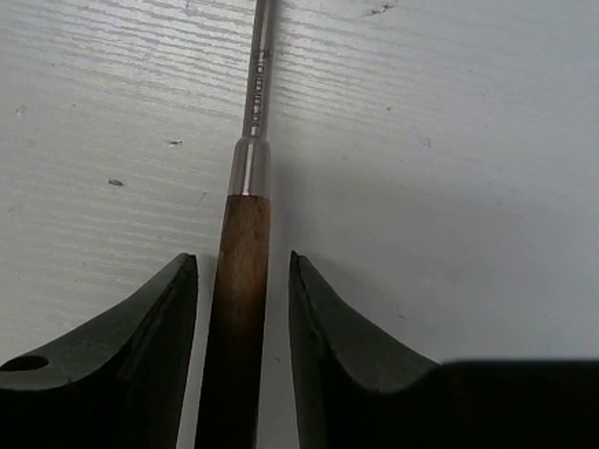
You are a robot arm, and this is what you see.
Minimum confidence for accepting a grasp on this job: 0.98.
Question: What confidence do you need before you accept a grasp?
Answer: At least 0.98.

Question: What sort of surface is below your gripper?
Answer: It is a whitish surface with a wood-like grain and a few small dark marks.

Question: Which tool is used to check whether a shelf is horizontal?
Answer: A spirit level.

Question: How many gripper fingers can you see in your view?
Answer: I can see two gripper fingers.

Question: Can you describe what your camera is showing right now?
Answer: A tool with a brown wooden handle and a thin metal shaft lies between my two dark gripper fingers on a pale, scuffed surface.

Question: from the fingertips, is the point located at 236,283 under 0.027 meters away
Answer: yes

